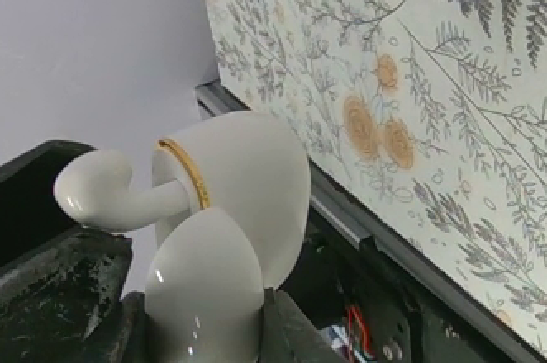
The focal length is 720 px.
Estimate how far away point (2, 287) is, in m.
0.131
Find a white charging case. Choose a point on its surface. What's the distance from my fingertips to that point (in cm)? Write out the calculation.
Where the fingertips would meet: pixel (206, 304), depth: about 14.9 cm
White charging case: pixel (210, 291), depth: about 12.6 cm
Ahead = object depth - fingertip depth = 12.6 - 14.9 = -2.3 cm
Right of the fingertips: about 0.1 cm
Down from the fingertips: about -0.5 cm
Distance = sqrt(ahead^2 + right^2 + down^2) = sqrt((-2.3)^2 + 0.1^2 + (-0.5)^2) = 2.4 cm
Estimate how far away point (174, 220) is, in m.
0.143
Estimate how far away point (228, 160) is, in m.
0.142
